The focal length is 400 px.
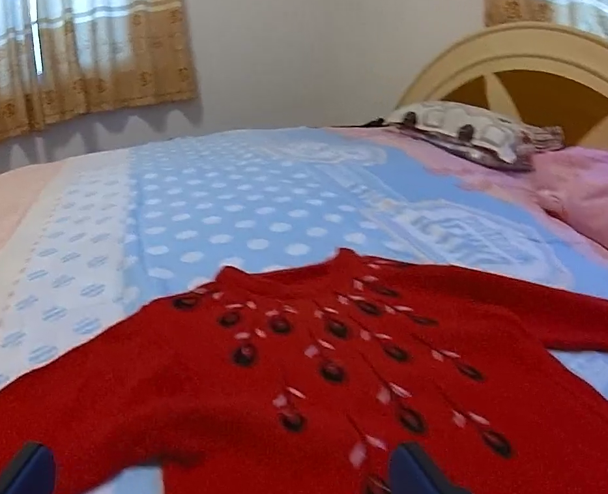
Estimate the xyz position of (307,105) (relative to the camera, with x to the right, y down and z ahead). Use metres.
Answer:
(0.050, -0.847, 2.299)

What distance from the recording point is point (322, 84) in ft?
7.491

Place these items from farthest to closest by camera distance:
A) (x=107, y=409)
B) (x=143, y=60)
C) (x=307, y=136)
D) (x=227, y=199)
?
(x=143, y=60) > (x=307, y=136) > (x=227, y=199) > (x=107, y=409)

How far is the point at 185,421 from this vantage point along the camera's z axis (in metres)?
0.238

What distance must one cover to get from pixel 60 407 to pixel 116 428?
0.214 ft

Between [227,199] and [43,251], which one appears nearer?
[43,251]

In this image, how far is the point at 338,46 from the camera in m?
2.228

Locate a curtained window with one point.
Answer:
(54, 10)

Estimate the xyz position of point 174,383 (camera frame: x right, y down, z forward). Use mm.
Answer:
(-96, 102, 276)

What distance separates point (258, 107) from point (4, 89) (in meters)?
1.389

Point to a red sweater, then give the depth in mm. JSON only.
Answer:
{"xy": [296, 440], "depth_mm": 230}

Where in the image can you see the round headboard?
[556,61]

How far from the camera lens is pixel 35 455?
0.244 ft

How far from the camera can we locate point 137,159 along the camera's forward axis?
1.041 metres

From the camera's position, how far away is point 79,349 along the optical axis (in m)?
0.317

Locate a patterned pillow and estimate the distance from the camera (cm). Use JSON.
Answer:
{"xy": [465, 130], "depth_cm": 117.4}

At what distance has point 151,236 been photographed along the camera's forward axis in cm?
55.7

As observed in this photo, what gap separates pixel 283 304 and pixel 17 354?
279 millimetres

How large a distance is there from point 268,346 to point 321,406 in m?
0.086

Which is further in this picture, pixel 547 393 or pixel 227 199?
pixel 227 199

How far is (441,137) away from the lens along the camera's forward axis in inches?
49.81

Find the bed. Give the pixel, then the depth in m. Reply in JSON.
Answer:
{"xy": [199, 211], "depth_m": 0.652}
